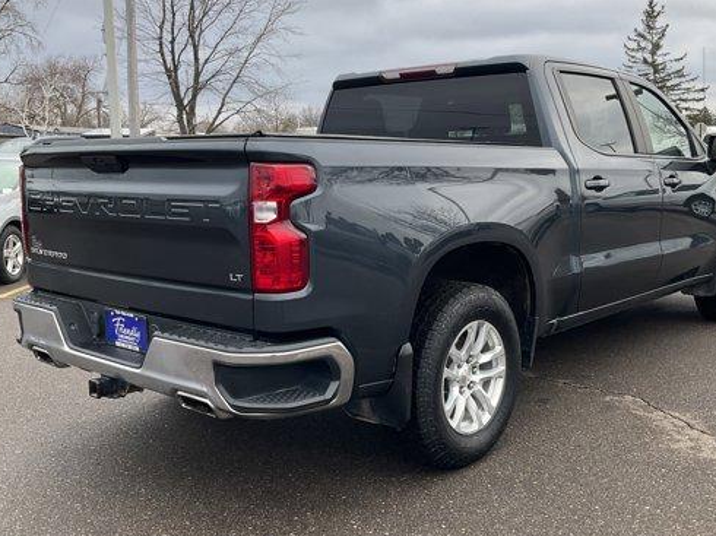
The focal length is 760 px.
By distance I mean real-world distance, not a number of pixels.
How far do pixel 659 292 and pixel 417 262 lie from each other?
264 centimetres

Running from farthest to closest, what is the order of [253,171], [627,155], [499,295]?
1. [627,155]
2. [499,295]
3. [253,171]

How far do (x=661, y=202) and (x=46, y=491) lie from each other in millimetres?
3844

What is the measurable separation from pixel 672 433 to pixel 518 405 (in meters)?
0.86

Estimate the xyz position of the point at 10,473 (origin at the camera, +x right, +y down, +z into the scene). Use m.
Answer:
(-1.61, 0.96, 3.67)

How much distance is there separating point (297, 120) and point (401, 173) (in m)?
29.4

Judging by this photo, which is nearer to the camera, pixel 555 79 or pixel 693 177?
pixel 555 79

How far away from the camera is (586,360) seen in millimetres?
5166

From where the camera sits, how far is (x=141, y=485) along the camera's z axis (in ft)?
11.5

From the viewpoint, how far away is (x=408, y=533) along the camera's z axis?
117 inches

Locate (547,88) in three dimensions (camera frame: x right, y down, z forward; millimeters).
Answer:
(1033, -981, 4101)

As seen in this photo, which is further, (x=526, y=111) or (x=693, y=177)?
(x=693, y=177)

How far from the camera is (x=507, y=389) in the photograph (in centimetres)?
367

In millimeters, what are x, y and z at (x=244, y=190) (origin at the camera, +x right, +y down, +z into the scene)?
(-398, -273, 2710)

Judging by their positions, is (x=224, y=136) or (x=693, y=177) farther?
(x=693, y=177)

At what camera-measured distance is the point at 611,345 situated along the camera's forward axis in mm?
5517

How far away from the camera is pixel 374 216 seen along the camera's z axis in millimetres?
2927

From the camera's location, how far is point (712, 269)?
5635 millimetres

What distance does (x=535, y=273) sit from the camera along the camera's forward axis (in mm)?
3760

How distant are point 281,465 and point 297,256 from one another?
4.45 feet

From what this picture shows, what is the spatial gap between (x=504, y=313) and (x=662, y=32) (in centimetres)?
6900

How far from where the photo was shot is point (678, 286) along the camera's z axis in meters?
5.26

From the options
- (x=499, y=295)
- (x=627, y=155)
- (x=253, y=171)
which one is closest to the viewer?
(x=253, y=171)
